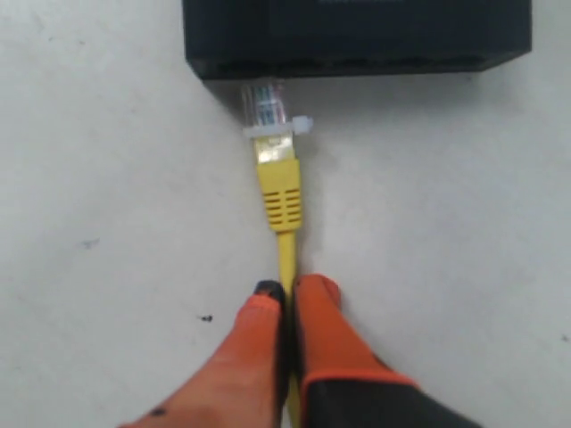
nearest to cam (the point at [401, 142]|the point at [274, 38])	the point at [274, 38]
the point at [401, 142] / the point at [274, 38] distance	5.0cm
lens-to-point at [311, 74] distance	12.1cm
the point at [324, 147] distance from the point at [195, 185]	3.9cm
